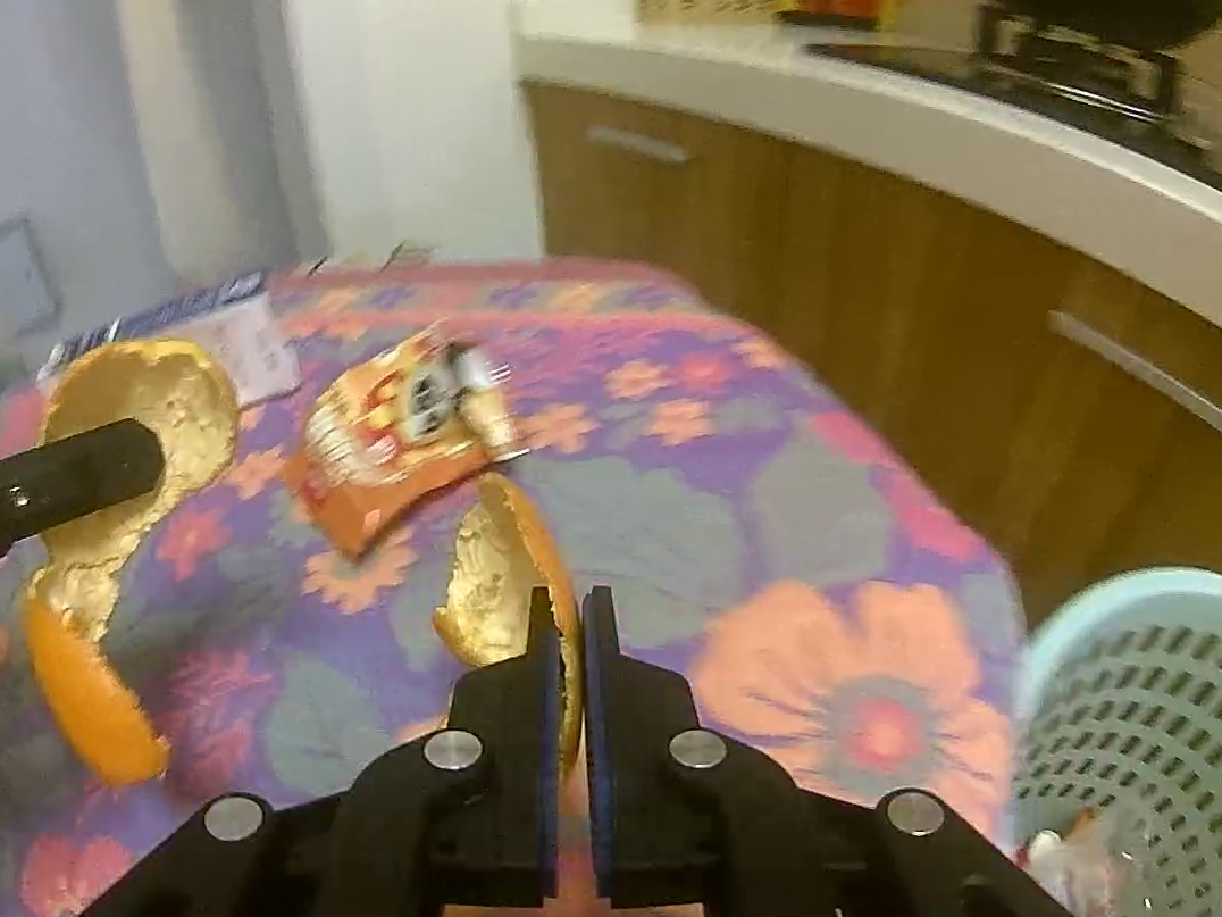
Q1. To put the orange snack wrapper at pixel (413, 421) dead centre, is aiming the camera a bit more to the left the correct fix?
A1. yes

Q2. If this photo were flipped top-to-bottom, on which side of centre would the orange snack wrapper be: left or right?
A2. left

